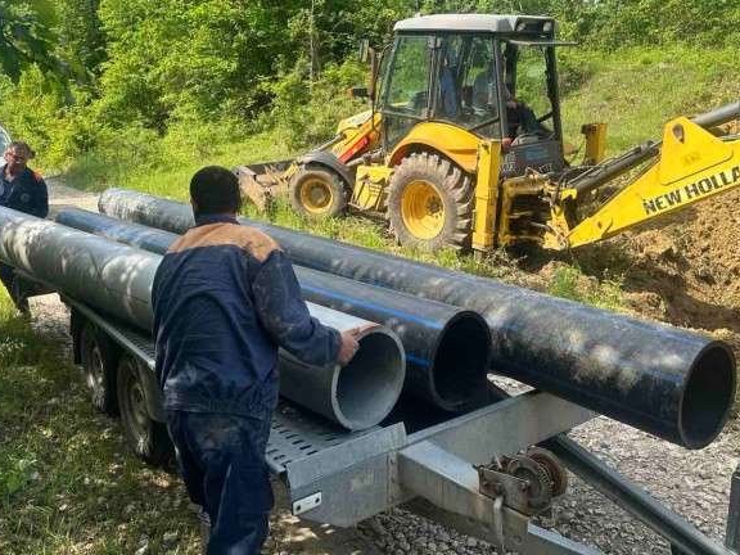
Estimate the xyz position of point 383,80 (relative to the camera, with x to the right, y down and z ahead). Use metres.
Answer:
(0.17, -2.62, 9.72)

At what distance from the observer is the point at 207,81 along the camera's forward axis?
2280 centimetres

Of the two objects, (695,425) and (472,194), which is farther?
(472,194)

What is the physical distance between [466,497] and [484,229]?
5878 millimetres

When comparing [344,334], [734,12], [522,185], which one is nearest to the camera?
[344,334]

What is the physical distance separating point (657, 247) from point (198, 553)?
7598 millimetres

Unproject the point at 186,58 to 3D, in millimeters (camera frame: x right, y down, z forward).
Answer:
(-6027, -7210, 23769)

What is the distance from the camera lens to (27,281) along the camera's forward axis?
21.8 feet

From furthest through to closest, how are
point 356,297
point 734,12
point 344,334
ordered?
point 734,12
point 356,297
point 344,334

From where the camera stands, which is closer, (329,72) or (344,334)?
(344,334)

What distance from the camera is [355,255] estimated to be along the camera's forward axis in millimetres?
4825

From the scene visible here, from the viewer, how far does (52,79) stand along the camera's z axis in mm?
3394

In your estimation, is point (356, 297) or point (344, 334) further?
point (356, 297)

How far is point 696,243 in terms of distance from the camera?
396 inches

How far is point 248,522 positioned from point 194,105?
21.7 m

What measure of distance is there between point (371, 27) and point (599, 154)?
520 inches

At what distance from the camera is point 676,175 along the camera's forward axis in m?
7.16

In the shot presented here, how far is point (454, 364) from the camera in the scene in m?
3.74

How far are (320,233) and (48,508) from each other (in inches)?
264

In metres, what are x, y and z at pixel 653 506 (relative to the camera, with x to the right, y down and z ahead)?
(1.23, 1.00, 3.25)

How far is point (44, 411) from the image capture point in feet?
17.0

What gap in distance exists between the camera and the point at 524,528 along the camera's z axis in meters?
2.56

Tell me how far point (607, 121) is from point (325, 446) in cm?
1339
